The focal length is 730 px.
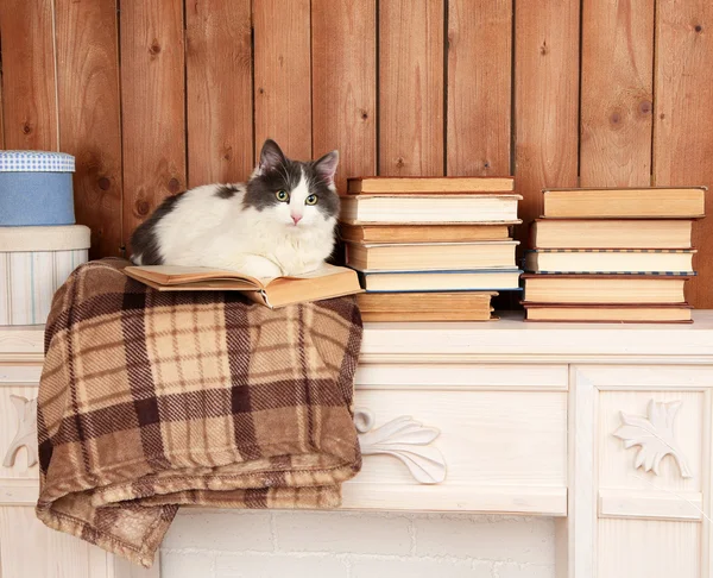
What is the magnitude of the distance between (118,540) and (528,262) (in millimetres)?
751

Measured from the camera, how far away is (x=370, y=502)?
107cm

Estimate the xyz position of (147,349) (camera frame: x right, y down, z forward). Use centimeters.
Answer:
(-28, 8, 99)

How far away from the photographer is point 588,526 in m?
1.06

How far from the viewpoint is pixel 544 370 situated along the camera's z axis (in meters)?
1.05

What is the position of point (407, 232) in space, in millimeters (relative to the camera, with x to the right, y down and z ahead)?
(78, -87, 1132)

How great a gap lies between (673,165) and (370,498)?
79 cm

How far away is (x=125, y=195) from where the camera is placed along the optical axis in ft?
4.52

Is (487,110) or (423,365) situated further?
(487,110)

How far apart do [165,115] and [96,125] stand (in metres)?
0.13

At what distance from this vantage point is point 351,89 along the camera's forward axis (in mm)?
1333

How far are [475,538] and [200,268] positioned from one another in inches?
28.6

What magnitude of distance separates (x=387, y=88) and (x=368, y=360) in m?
0.54

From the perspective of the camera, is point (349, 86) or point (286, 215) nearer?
point (286, 215)

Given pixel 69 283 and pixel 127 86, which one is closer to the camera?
pixel 69 283

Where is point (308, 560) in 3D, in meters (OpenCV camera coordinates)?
(-0.09, 0.52, 1.39)

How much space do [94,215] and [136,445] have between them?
1.89 ft

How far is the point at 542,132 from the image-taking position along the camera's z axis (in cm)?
131

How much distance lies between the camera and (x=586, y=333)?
104 cm

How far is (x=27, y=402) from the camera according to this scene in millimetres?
1104

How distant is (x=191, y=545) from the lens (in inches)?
55.6
